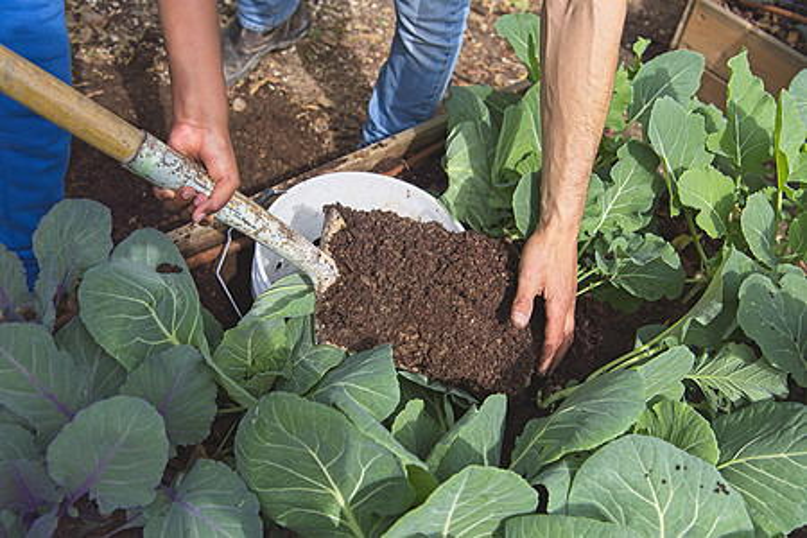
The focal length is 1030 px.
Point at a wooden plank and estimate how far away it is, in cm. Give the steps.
Pixel: (343, 164)
Edges: (174, 242), (529, 85)
Size in pixels = sqrt((529 - 174)^2 + (242 - 85)^2) = 388 px
Actual size: about 56.9 cm
Distance from the camera = focal length * actual size / size in pixels = 1030 * 56.9 / 388 = 151.0 cm
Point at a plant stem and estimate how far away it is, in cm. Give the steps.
Pixel: (619, 363)
Edges: (538, 406), (687, 316)
Size in pixels = sqrt((687 - 538)^2 + (406 - 316)^2) = 174 px
Actual size: about 21.3 cm
Distance from the camera = focal length * actual size / size in pixels = 1030 * 21.3 / 174 = 126.1 cm
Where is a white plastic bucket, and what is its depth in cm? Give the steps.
Pixel: (348, 196)
Edges: (255, 244), (427, 192)
Size in pixels = sqrt((427 - 255)^2 + (244 - 192)^2) = 180 px
Actual size: about 24.2 cm
Distance from the camera = focal length * actual size / size in pixels = 1030 * 24.2 / 180 = 138.5 cm
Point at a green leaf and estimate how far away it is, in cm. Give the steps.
Pixel: (580, 422)
Edges: (510, 467), (642, 382)
Size in pixels = sqrt((642 - 510)^2 + (467 - 382)^2) = 157 px
Actual size: about 16.3 cm
Distance from the camera = focal length * actual size / size in pixels = 1030 * 16.3 / 157 = 106.9 cm
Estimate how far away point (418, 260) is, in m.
1.259
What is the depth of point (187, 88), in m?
1.110
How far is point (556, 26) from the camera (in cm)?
115.9
